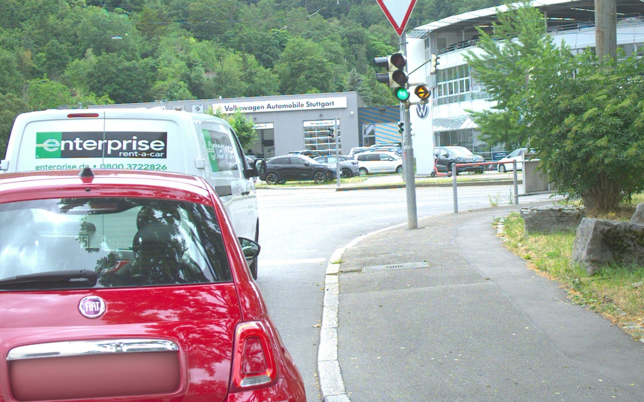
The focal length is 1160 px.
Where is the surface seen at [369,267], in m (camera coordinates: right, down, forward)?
(0.58, 0.80, 14.11)

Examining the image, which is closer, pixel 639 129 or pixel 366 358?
pixel 366 358

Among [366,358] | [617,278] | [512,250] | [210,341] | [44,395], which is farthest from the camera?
[512,250]

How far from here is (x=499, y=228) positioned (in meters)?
17.8

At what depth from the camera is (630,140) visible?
17.7 meters

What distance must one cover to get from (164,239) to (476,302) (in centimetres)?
665

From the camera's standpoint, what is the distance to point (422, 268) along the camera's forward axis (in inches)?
529

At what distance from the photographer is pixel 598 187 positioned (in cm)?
1819

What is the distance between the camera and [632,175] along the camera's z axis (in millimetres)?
17909

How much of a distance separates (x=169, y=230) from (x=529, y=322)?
5.16 meters

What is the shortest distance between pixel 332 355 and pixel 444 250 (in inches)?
277

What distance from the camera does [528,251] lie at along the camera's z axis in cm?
1460

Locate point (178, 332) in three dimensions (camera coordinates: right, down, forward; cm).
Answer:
(-52, 47, 420)

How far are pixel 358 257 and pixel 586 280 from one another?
4663 millimetres

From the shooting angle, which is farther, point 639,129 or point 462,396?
point 639,129

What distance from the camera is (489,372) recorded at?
776cm

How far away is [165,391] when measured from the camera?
408cm

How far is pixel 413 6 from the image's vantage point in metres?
19.6

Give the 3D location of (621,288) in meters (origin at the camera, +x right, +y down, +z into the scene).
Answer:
(2.70, 0.78, 10.47)

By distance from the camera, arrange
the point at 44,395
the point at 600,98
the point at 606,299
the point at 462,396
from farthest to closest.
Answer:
1. the point at 600,98
2. the point at 606,299
3. the point at 462,396
4. the point at 44,395

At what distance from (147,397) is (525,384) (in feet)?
12.4

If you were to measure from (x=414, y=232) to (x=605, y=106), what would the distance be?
12.2 ft
